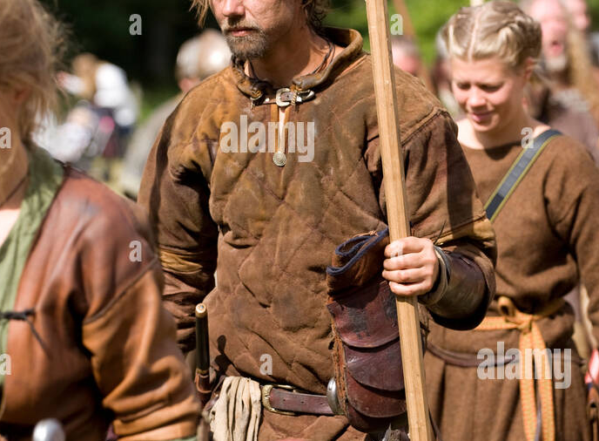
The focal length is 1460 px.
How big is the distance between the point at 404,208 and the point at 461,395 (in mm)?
1630

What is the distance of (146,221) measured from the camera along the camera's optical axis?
2.73m

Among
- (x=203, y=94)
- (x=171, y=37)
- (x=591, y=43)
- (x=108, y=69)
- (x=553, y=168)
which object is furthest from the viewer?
(x=171, y=37)

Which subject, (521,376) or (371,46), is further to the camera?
(521,376)

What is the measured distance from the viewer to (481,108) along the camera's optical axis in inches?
188

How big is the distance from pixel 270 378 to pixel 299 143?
0.61 m

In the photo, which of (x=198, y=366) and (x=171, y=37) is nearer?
(x=198, y=366)

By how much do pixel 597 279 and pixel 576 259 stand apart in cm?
12

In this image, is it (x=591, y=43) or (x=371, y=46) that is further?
(x=591, y=43)

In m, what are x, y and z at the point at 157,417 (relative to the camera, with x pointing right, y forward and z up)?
(-0.26, 2.63, -0.35)

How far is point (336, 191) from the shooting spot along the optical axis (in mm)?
3655

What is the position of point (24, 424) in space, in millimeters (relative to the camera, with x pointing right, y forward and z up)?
(-486, 2589, -359)

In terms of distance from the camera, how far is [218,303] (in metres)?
3.88

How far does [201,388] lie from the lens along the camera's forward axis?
3970 millimetres

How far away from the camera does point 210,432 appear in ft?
12.6

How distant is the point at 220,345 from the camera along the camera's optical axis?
12.8 ft

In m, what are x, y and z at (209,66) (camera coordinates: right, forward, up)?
(-0.50, 8.08, 0.85)

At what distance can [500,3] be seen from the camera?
480 cm

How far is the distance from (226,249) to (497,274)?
4.15 feet

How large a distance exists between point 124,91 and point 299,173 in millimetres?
16901

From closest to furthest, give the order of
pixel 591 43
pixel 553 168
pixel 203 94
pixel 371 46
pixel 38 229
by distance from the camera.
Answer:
pixel 38 229, pixel 371 46, pixel 203 94, pixel 553 168, pixel 591 43

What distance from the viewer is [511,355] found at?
4.78 m

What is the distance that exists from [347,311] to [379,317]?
8cm
